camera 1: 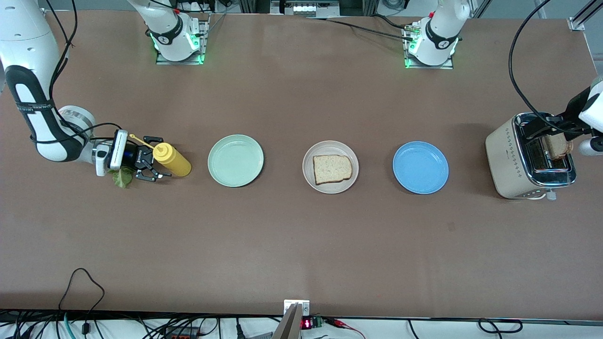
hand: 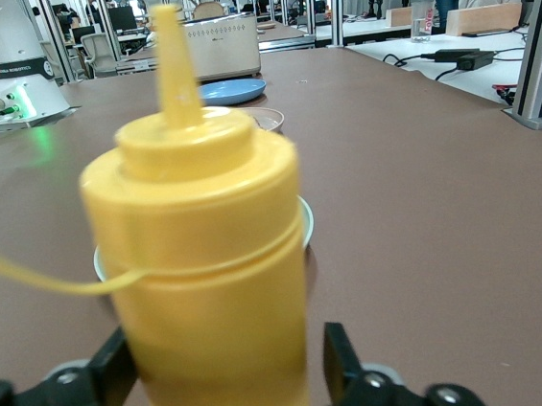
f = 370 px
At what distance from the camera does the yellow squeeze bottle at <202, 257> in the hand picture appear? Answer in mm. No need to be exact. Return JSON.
{"estimate_mm": 91}
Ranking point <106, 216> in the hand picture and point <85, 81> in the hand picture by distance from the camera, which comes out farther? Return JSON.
{"estimate": "point <85, 81> in the hand picture"}
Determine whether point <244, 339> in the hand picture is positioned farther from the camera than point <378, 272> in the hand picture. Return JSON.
{"estimate": false}
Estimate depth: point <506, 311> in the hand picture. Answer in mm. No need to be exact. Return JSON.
{"estimate_mm": 255}
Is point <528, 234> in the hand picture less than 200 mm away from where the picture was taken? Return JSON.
{"estimate": false}
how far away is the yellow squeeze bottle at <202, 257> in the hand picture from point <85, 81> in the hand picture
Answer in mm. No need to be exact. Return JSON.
{"estimate_mm": 1693}
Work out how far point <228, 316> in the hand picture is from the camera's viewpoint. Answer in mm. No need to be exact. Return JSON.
{"estimate_mm": 100}
